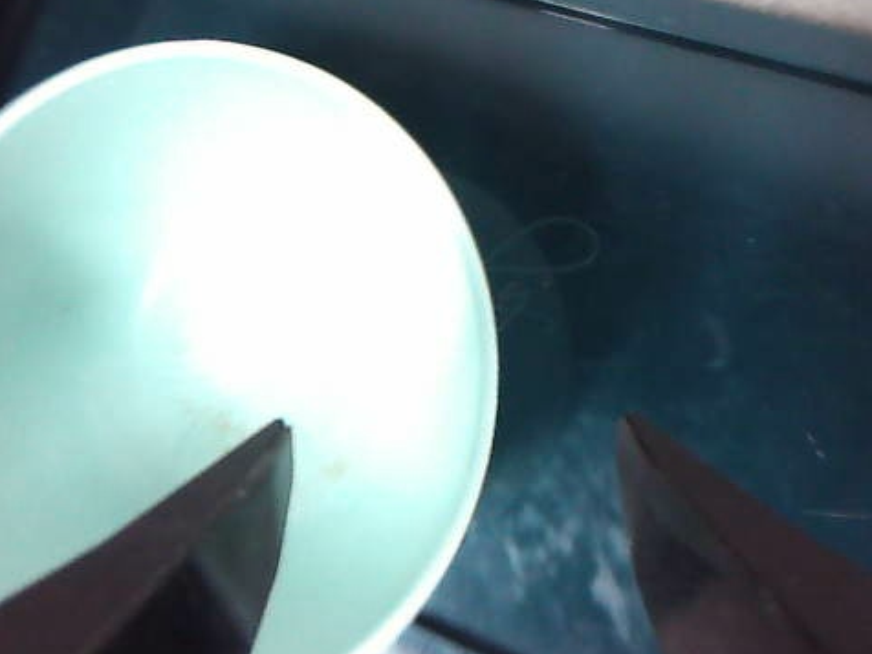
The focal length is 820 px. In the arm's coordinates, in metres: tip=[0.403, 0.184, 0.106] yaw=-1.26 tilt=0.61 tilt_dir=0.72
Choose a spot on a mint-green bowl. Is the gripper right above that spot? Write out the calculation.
Mint-green bowl: at (189, 244)
Where the gripper would land: (472, 441)
Offset right in the image ≈ -0.079 m
Offset up in the image ≈ 0.042 m
Image right, in the arm's axes = (cos(yaw), sin(yaw)) = (cos(-1.26), sin(-1.26)) = (0.306, -0.952)
Image up, in the arm's axes = (-sin(yaw), cos(yaw)) = (0.952, 0.306)
Move = offset right · image right + offset up · image up = -0.079 · (0.306, -0.952) + 0.042 · (0.952, 0.306) = (0.016, 0.088) m
New position = tip + move = (0.403, 0.184) + (0.016, 0.088) = (0.419, 0.272) m
Length of the move = √(0.016² + 0.088²) = 0.089 m
Lined up (within 0.02 m)? 0.089 ≥ 0.02, so no
